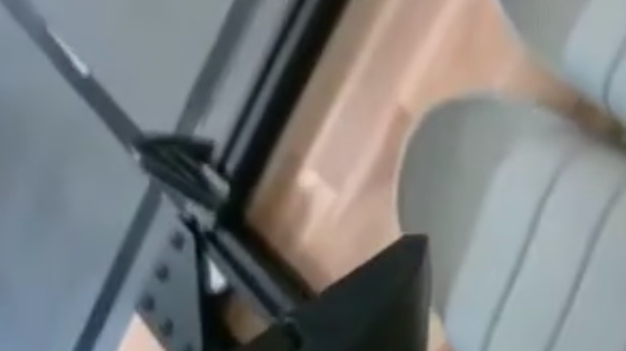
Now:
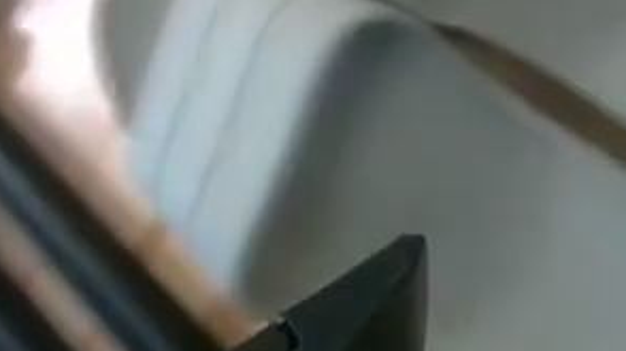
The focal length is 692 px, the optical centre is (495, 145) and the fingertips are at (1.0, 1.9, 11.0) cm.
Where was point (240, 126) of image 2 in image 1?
[577, 315]
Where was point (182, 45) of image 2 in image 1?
[505, 230]
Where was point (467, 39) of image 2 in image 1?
out of view
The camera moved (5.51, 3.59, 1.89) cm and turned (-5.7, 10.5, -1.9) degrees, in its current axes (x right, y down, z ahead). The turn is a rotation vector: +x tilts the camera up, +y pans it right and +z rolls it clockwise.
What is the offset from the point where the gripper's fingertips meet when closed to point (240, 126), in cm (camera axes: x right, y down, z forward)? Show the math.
Match in image 1: (577, 315)
Lens distortion: small
Corrected for the turn = (577, 315) rotated by (5.7, -10.5, 1.9) degrees = (445, 243)
Shift in x = 445 - 240 = 205 px
Pixels from centre = 445 - 495 = -50 px
Depth = (focal length * move right - pixels from centre * move ahead) / shift = (692 * 5.51 - (-50) * 1.89) / 205 = (3812.92 - (-94.5)) / 205 = 3907.42 / 205 = 19.1 cm
Right of the camera = (x - centre x) * depth / focal length = (240 - 495) * 19.1 / 692 = -7.0 cm
Down from the camera = (y - centre y) * depth / focal length = (126 - 145) * 19.1 / 692 = -0.5 cm
Offset = (right, down, depth) - fingertips = (-7.0, -0.5, 19.1) - (1.0, 1.9, 11.0) = (-8.0, -2.4, 8.1) cm
Would closing now pinch that exact spot? no
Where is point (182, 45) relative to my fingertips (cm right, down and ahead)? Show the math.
Match in image 1: (505, 230)
Lens distortion: small
Corrected for the turn = (505, 230) rotated by (5.7, -10.5, 1.9) degrees = (376, 159)
Shift in x = 376 - 182 = 194 px
Pixels from centre = 376 - 495 = -119 px
Depth = (focal length * move right - pixels from centre * move ahead) / shift = (692 * 5.51 - (-119) * 1.89) / 194 = (3812.92 - (-224.91)) / 194 = 4037.83 / 194 = 20.8 cm
Right of the camera = (x - centre x) * depth / focal length = (182 - 495) * 20.8 / 692 = -9.4 cm
Down from the camera = (y - centre y) * depth / focal length = (45 - 145) * 20.8 / 692 = -3.0 cm
Offset = (right, down, depth) - fingertips = (-9.4, -3.0, 20.8) - (1.0, 1.9, 11.0) = (-10.4, -4.9, 9.8) cm
Would closing now pinch that exact spot? no
